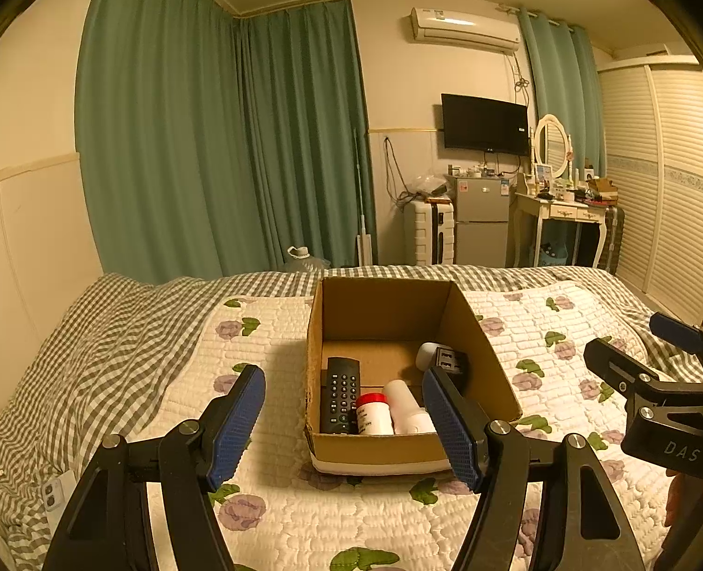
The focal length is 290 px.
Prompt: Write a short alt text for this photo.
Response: Gripper jaws in front of an open box of small items on a bed.

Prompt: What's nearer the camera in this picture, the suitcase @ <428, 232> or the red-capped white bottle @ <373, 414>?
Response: The red-capped white bottle.

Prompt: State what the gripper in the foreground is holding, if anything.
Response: Nothing; its jaws are open and empty.

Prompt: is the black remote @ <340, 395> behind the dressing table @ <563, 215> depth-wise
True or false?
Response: False.

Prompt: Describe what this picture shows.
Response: An open cardboard box holding a black remote control, a white container with a red lid and a few other items sits on a bed in a bedroom, with black and blue gripper jaws in the foreground.

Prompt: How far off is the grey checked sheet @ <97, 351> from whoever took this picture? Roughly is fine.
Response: 359 millimeters.

